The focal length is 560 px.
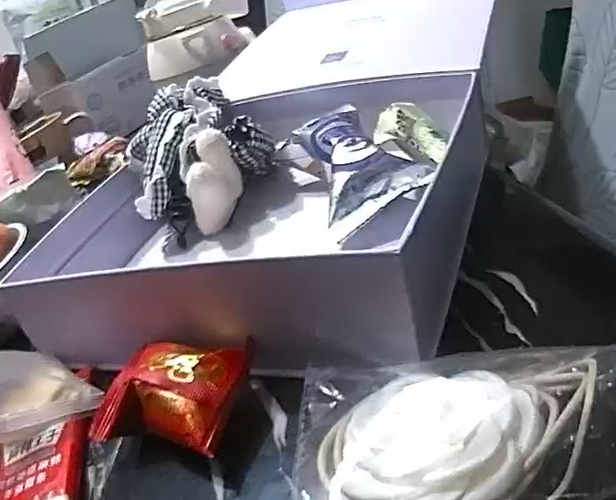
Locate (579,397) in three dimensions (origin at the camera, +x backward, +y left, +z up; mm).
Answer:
(-145, -78, -40)

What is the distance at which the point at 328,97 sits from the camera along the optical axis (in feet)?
1.280

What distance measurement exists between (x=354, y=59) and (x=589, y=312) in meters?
0.268

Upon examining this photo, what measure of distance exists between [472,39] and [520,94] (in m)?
1.939

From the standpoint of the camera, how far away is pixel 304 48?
1.497 ft

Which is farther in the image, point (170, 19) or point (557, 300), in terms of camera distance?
point (170, 19)

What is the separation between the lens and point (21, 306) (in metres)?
0.271

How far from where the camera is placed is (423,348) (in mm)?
204

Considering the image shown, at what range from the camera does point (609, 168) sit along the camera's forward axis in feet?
1.600

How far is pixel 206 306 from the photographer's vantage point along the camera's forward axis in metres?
0.222

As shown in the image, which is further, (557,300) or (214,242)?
(214,242)

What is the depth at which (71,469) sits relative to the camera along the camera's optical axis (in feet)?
0.688

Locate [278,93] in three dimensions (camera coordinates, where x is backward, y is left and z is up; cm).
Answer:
(-40.4, 2.4, 11.6)

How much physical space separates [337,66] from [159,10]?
21.8 centimetres

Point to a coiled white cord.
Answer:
(482,444)

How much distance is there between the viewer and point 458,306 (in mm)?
239

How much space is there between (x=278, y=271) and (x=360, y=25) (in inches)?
13.52

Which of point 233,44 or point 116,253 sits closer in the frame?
point 116,253
